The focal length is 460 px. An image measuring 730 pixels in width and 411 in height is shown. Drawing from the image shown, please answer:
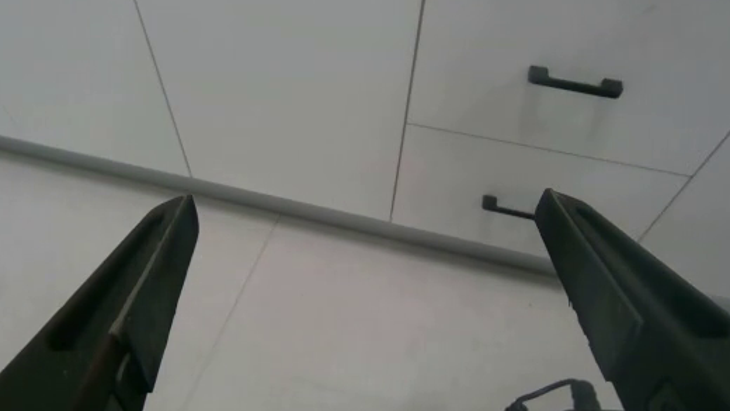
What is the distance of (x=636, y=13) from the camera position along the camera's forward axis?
1.569 ft

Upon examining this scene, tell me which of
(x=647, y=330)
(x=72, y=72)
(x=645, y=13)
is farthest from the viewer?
(x=72, y=72)

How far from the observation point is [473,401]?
687 mm

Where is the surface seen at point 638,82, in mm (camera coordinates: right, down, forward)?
(302, -137, 526)

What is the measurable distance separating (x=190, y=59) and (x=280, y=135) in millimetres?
163

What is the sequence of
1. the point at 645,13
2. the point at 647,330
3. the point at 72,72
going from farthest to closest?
1. the point at 72,72
2. the point at 645,13
3. the point at 647,330

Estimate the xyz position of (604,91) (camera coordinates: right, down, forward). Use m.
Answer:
(0.261, -0.125, 0.519)

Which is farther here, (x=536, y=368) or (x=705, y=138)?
(x=536, y=368)

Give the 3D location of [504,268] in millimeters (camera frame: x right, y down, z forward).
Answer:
(253, 116, 846)

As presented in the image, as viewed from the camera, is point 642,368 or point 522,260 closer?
point 642,368

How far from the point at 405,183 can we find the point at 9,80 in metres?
0.688

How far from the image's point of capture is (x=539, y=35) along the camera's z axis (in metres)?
0.513

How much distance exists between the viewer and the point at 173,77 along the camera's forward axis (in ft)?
2.138

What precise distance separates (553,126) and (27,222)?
0.928m

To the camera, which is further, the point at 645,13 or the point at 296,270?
the point at 296,270

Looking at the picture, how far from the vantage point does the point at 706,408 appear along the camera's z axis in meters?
0.072

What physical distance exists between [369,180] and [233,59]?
26.2 centimetres

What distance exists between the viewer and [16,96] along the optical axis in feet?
2.466

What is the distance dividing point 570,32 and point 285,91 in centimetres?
35.3

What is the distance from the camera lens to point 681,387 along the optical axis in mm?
77

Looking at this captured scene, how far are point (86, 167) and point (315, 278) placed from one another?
0.544 m

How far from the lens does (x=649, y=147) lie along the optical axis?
0.579 m

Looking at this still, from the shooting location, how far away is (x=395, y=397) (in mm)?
678
